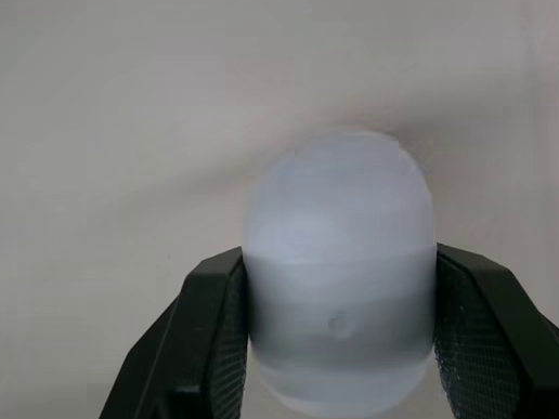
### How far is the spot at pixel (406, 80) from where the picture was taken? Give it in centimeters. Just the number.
12.7

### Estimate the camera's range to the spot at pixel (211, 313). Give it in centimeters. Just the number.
6.8

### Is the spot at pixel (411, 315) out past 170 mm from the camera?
No.

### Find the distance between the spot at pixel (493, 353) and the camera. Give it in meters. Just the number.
0.062

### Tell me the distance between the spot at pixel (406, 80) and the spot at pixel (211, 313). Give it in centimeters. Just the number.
9.5

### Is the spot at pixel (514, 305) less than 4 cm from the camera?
No.

